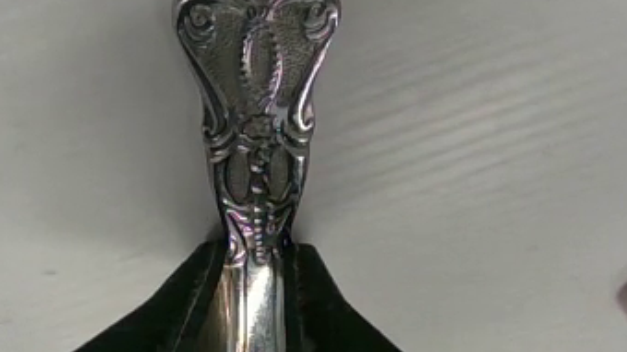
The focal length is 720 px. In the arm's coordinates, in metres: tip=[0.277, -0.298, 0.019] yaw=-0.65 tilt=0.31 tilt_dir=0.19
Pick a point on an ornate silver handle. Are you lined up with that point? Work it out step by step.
Ornate silver handle: pixel (257, 15)
Spot straight below the gripper: (250, 257)
Error right in the picture ≈ 0.002 m
Error up in the picture ≈ 0.055 m
Picture right, in the arm's axes = (cos(yaw), sin(yaw)) = (cos(-0.65), sin(-0.65)) = (0.796, -0.605)
Picture up, in the arm's axes = (-sin(yaw), cos(yaw)) = (0.605, 0.796)
Move = error right * picture right + error up * picture up = 0.002 * (0.796, -0.605) + 0.055 * (0.605, 0.796) = (0.035, 0.043) m
New position = tip + move = (0.277, -0.298) + (0.035, 0.043) = (0.312, -0.255) m
Length of the move = sqrt(0.035^2 + 0.043^2) = 0.055 m
Lined up (within 0.02 m)? 0.055 >= 0.02, so no
